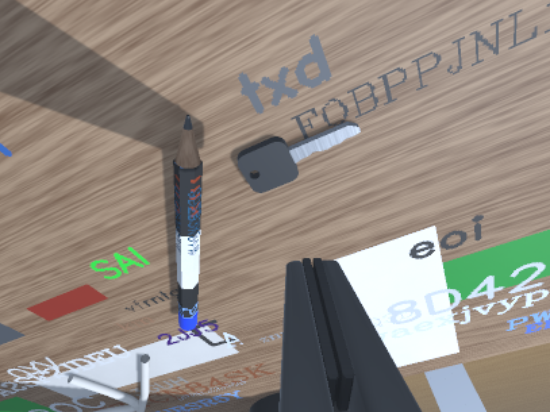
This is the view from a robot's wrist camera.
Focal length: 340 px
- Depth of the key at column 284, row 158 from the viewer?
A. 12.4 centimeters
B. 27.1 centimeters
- A.
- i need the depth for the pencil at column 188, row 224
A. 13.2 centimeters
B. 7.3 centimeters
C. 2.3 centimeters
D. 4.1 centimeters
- A.
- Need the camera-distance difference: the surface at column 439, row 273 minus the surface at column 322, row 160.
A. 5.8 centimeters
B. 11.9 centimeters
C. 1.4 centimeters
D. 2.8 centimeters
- A.
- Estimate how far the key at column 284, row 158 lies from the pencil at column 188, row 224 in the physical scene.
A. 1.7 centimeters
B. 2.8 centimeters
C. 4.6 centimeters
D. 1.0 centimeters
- C.
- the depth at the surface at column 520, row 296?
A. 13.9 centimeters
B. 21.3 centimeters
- B.
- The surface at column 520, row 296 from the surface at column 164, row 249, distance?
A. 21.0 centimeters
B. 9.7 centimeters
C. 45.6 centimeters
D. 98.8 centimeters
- A.
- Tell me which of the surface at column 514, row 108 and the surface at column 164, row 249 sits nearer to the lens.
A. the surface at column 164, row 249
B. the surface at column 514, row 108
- B.
